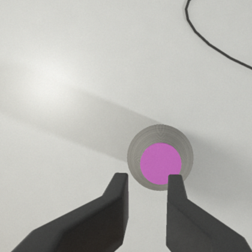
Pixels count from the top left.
The z-distance from the camera to the bottle at column 159, row 156 is 10.3 inches.
Of the two, point column 121, row 14 and point column 135, row 149, the one nearest the camera is point column 135, row 149.
Going straight from point column 47, row 200 to the bottle at column 159, row 156 covers 8.5 inches.
The estimated depth of point column 43, row 38 from the camera is 17.0 inches.
By my estimate, point column 203, row 42 is 16.4 inches from the camera.
